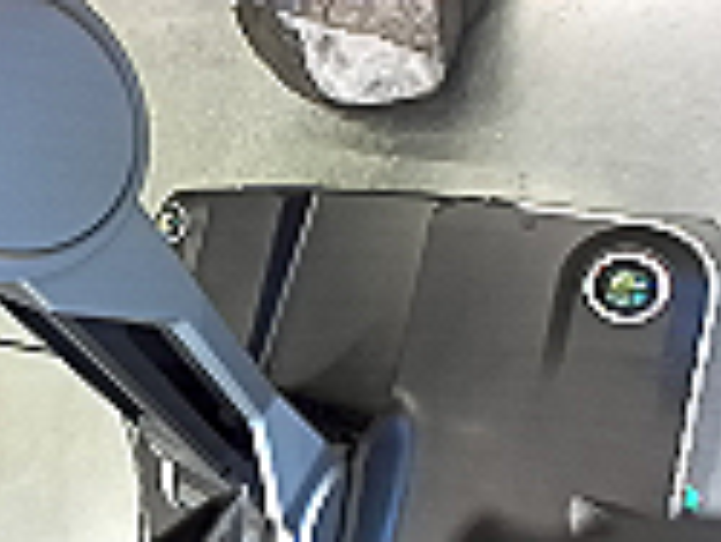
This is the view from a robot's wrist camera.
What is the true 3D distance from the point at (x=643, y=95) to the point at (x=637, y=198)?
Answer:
128 mm.
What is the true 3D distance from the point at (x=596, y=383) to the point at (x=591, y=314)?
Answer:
53 mm.
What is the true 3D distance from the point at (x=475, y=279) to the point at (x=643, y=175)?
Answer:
330 mm.
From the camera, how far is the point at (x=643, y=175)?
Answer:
649 mm.
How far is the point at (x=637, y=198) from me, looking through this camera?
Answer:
652 mm.
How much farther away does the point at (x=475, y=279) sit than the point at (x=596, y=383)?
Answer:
61 mm.
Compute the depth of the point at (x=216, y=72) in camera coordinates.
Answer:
1051 mm.
